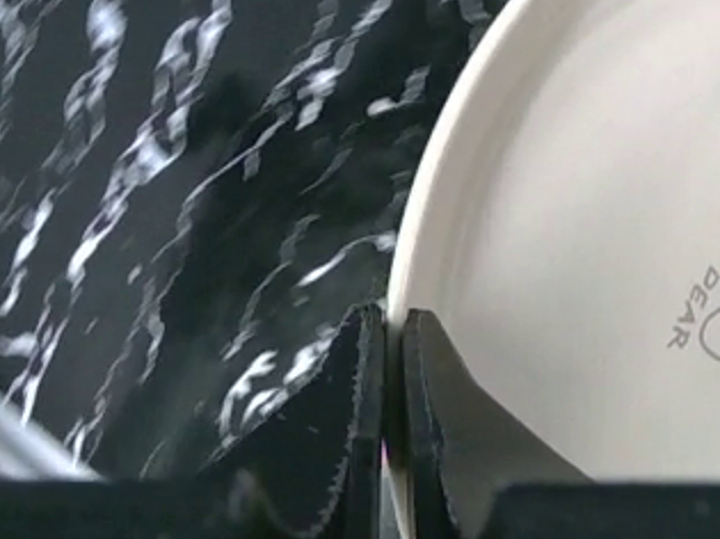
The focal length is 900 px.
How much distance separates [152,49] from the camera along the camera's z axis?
0.423 m

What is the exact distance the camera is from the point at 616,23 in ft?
0.498

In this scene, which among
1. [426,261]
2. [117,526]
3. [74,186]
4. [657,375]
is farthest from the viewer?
[74,186]

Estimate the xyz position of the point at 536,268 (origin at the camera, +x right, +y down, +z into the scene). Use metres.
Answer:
(0.031, 0.000, 0.159)

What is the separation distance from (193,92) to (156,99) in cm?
1.9

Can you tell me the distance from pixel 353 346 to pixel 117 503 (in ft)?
0.293

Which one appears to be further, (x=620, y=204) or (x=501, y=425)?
(x=620, y=204)

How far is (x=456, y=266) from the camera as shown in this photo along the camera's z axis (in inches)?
6.00

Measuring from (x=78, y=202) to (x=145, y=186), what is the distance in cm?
3.7

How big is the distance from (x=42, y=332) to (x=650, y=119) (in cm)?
32.9

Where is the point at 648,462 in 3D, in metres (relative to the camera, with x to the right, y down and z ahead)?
(0.056, 0.038, 0.174)

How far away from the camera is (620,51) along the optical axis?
0.154 metres

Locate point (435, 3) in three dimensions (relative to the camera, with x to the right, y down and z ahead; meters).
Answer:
(0.032, -0.112, 0.370)

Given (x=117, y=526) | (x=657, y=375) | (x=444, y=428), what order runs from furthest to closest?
(x=657, y=375)
(x=444, y=428)
(x=117, y=526)

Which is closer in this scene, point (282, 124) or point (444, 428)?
point (444, 428)

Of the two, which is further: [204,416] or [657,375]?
[204,416]

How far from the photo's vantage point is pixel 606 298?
0.164m

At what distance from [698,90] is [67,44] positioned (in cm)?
36.0

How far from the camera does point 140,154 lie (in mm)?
414

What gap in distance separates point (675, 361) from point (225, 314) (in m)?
0.241

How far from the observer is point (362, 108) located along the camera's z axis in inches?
14.74

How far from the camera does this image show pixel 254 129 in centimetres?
39.3

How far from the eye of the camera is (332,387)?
10.6 cm
